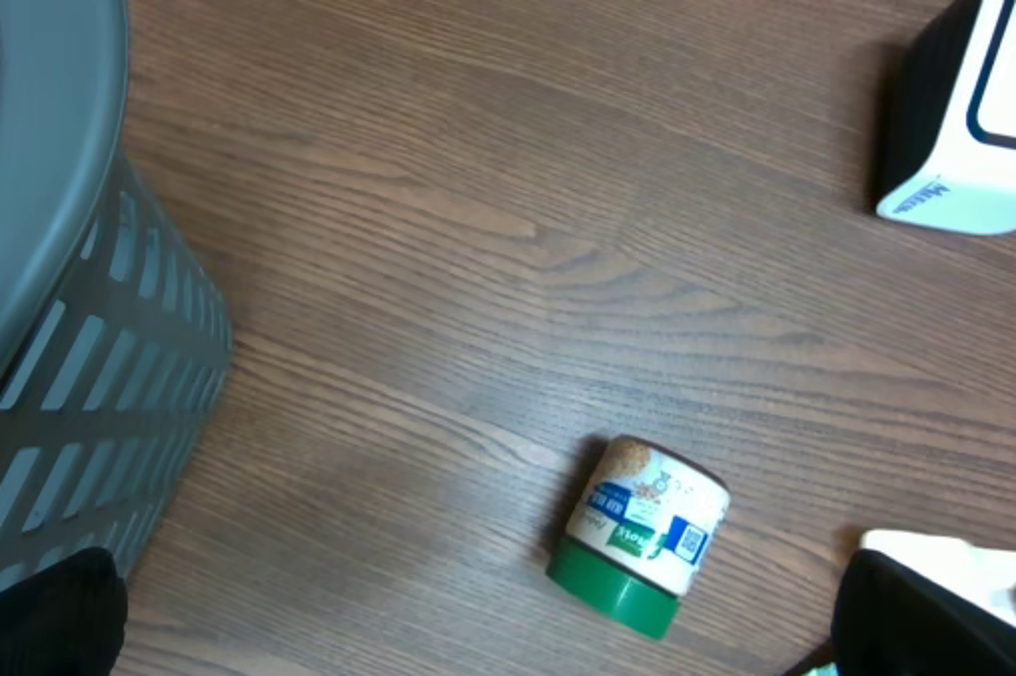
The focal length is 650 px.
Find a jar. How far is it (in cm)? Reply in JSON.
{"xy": [649, 511], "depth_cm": 30.9}
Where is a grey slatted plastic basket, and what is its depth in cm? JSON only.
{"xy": [18, 326], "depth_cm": 9.9}
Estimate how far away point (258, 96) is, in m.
0.390
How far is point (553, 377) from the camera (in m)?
0.380
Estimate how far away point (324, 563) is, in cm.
36.1
